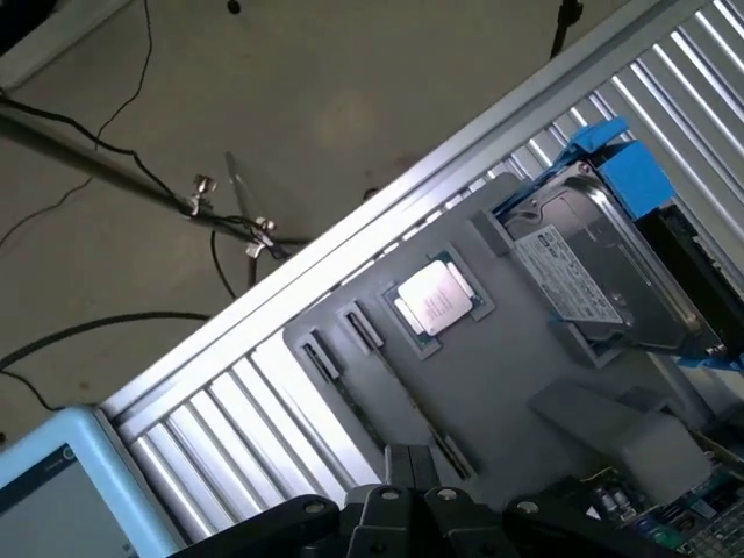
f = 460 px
Question: The camera defines the axes x right, y down, z forward. What's the position of the processor chip relative to it in m?
Answer: [0.043, 0.008, 0.316]

